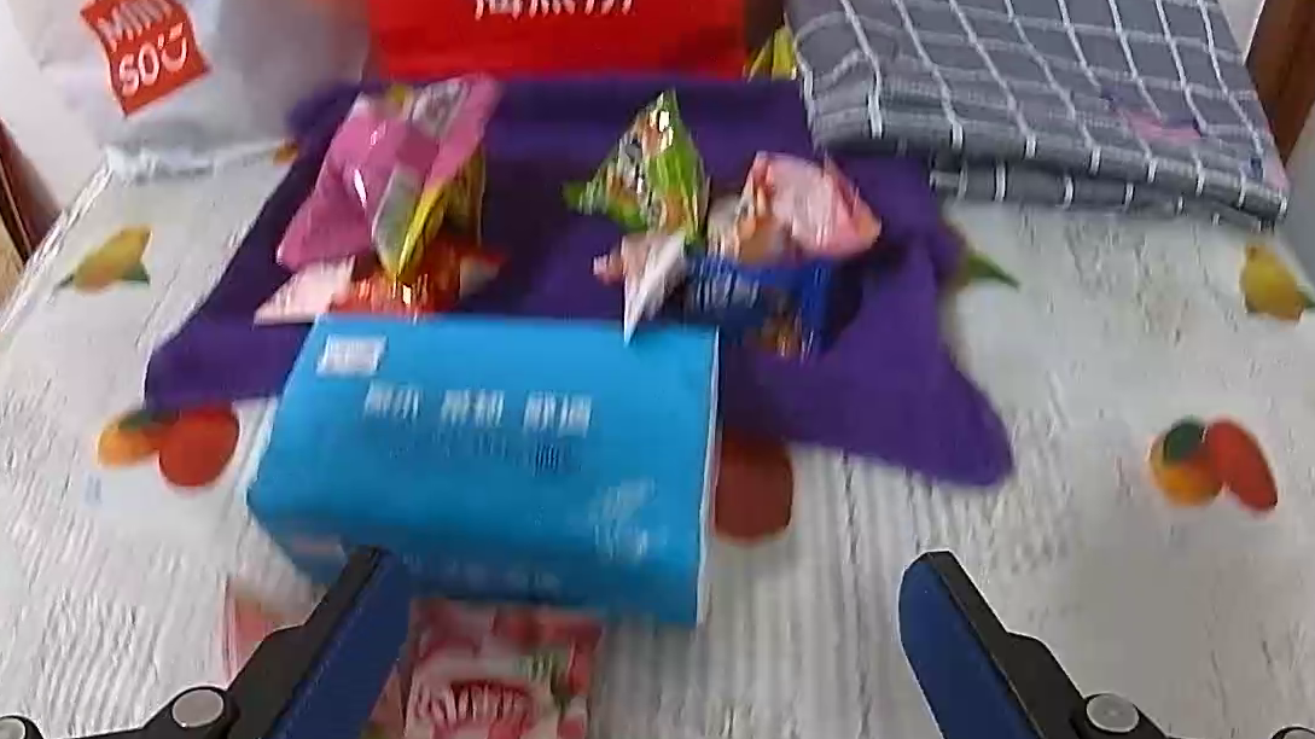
Operator: After a quarter turn clockwise of the image, which of the green snack packet at (650, 180) or the blue tissue pack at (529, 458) lies closer to the left edge?
Robot: The blue tissue pack.
Operator: To fix the centring error on the grey checked cloth at (1052, 60), should the camera be rotated right or left?
Robot: Right.
Operator: With equal real widths, which would appear narrower in the image: the green snack packet at (650, 180) or the blue tissue pack?
Robot: The green snack packet.
